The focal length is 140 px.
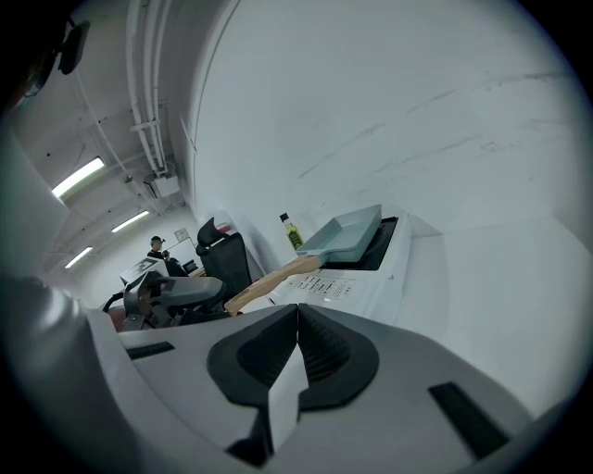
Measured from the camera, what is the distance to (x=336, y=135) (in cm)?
34.2

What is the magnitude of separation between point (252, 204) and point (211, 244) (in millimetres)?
697

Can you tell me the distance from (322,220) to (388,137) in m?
0.36

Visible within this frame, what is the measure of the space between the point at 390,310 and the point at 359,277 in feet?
0.21

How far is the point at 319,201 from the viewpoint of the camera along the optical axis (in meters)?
0.51

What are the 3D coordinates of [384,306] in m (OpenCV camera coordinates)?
(0.104, 0.088, 0.148)

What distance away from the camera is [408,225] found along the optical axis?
0.30m

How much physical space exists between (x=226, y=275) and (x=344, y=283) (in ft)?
4.01

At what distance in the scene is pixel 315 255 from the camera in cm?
25.4

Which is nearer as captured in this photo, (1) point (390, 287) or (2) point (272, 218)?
(1) point (390, 287)

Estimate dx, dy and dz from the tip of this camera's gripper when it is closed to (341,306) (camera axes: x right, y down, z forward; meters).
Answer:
(0.058, 0.034, 0.051)

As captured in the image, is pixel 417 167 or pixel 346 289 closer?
pixel 346 289

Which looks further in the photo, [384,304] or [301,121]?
[301,121]

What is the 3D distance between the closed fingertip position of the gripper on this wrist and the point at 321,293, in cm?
10.6

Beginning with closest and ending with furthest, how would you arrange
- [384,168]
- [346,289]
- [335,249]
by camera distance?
[346,289] → [335,249] → [384,168]

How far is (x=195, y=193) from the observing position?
2.32 m

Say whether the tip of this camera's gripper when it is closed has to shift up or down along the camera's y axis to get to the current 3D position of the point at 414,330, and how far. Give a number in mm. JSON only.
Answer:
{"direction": "down", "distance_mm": 80}

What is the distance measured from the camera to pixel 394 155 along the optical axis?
27.4 centimetres

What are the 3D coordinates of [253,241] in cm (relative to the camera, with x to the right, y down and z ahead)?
(-41.2, 4.2, 119.7)

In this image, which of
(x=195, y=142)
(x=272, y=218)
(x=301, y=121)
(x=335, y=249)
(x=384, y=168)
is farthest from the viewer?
(x=195, y=142)

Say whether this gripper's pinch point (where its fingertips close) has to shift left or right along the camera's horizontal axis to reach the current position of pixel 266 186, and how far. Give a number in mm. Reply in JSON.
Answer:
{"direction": "left", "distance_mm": 166}

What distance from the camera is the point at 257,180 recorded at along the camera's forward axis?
717 millimetres

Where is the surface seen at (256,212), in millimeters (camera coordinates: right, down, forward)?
(-293, -160, 902)

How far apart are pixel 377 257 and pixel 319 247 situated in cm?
16.9

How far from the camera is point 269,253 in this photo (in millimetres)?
1075

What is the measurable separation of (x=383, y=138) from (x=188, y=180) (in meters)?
3.31

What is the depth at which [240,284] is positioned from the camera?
1.04 metres
